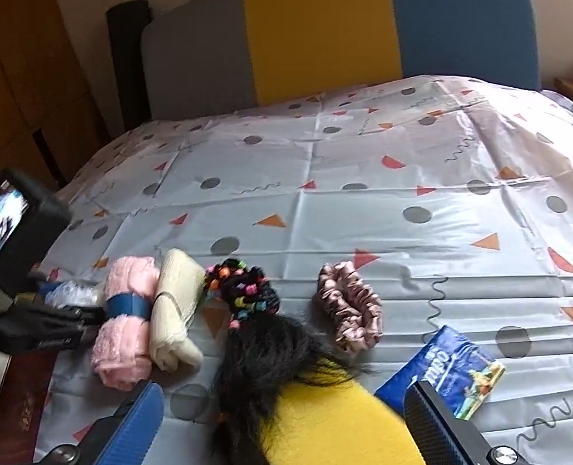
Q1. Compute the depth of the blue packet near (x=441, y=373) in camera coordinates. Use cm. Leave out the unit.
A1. 17.3

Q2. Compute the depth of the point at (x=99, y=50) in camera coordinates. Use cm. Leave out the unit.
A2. 116.2

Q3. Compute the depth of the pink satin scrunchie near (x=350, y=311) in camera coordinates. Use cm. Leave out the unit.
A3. 23.8

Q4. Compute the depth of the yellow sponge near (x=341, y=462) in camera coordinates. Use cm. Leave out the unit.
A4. 14.1

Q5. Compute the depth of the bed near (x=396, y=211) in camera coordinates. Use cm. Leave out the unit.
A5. 34.7

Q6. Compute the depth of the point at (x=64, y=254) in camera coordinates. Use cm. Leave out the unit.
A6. 42.1

